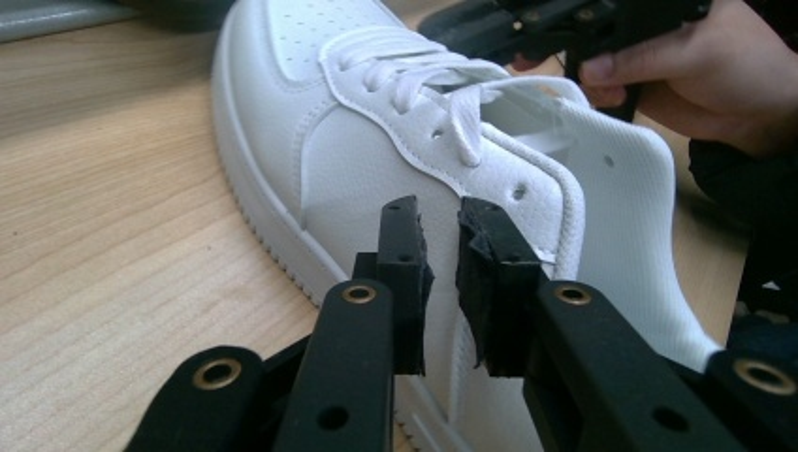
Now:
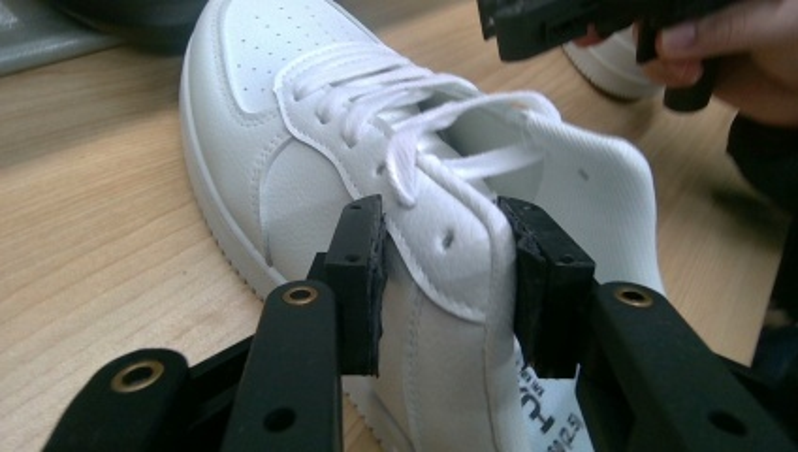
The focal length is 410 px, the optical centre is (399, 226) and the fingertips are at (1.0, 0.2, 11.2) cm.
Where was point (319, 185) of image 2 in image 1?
[365, 149]
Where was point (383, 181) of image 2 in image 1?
[441, 144]
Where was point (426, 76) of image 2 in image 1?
[463, 60]
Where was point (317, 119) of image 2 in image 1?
[364, 88]
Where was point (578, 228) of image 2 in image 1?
[600, 215]
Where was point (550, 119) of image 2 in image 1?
[581, 106]
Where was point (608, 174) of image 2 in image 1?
[634, 159]
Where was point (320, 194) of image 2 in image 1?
[366, 158]
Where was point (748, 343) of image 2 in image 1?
[723, 327]
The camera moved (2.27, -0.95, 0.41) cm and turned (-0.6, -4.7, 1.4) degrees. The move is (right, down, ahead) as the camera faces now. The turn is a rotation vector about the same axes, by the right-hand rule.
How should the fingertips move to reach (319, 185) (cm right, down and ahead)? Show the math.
Match in image 1: (365, 149)
Lens distortion: small
Corrected for the turn = (365, 149) rotated by (0.6, 4.7, -1.4) degrees = (397, 145)
Shift in x = 397 - 319 = 78 px
Pixels from centre = 397 - 399 = -2 px
Depth = (focal length × move right - pixels from centre × move ahead) / shift = (410 × 2.27 - (-2) × 0.41) / 78 = (930.7 - (-0.82)) / 78 = 931.52 / 78 = 11.9 cm
Right of the camera = (x - centre x) × depth / focal length = (319 - 399) × 11.9 / 410 = -2.3 cm
Down from the camera = (y - centre y) × depth / focal length = (185 - 226) × 11.9 / 410 = -1.2 cm
Offset = (right, down, depth) - fingertips = (-2.3, -1.2, 11.9) - (1.0, 0.2, 11.2) = (-3.3, -1.4, 0.7) cm
Is that point where the fingertips would close? maybe
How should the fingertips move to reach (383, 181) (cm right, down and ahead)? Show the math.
Match in image 1: (441, 144)
Lens distortion: small
Corrected for the turn = (441, 144) rotated by (0.6, 4.7, -1.4) degrees = (473, 137)
Shift in x = 473 - 383 = 90 px
Pixels from centre = 473 - 399 = 74 px
Depth = (focal length × move right - pixels from centre × move ahead) / shift = (410 × 2.27 - 74 × 0.41) / 90 = (930.7 - 30.34) / 90 = 900.36 / 90 = 10.0 cm
Right of the camera = (x - centre x) × depth / focal length = (383 - 399) × 10.0 / 410 = -0.4 cm
Down from the camera = (y - centre y) × depth / focal length = (181 - 226) × 10.0 / 410 = -1.1 cm
Offset = (right, down, depth) - fingertips = (-0.4, -1.1, 10.0) - (1.0, 0.2, 11.2) = (-1.4, -1.3, -1.2) cm
Is that point where the fingertips would close? maybe
